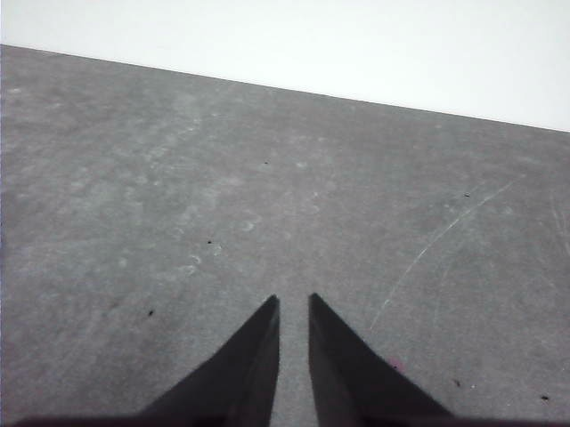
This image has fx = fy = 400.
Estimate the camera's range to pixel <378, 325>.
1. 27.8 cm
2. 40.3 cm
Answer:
1
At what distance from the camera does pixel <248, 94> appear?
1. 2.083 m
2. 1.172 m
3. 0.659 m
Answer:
3
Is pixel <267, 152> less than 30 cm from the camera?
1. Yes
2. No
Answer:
2
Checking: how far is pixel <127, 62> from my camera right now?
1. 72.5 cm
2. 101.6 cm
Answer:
1
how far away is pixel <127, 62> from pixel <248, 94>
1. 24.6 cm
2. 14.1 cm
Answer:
1
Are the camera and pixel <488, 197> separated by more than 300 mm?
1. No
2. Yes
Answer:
2
